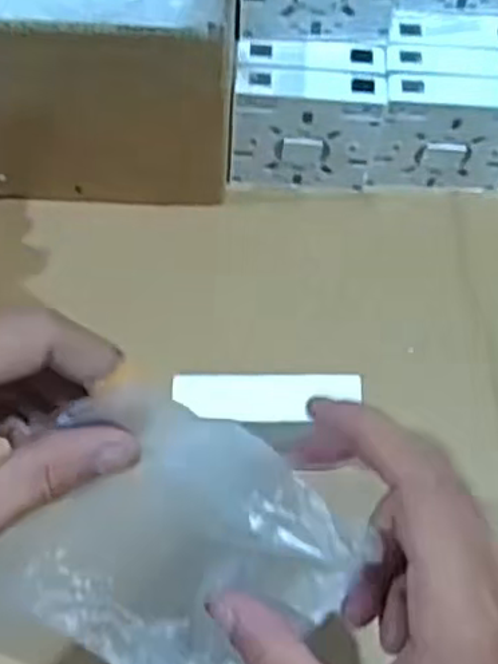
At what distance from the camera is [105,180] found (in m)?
0.480

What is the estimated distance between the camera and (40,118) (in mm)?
441

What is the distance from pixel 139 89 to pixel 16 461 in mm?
251

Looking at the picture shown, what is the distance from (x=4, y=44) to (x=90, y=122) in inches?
2.68

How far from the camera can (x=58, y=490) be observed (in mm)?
234

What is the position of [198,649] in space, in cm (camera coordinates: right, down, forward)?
(-1.8, 11.6, 29.8)

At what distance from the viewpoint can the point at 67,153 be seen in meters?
0.463

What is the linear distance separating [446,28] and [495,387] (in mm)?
213

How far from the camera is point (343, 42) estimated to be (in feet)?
1.499

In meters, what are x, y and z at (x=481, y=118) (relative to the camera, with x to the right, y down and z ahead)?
(0.133, -0.123, 0.457)

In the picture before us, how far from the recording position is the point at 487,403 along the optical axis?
1.501ft

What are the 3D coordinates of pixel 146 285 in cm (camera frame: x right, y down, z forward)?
(-6.1, -2.8, 47.6)

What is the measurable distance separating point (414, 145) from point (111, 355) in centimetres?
30.3

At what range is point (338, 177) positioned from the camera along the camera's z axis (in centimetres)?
50.8

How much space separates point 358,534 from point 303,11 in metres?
0.293

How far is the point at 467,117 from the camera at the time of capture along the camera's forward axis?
45.7cm

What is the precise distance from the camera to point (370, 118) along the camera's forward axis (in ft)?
1.492
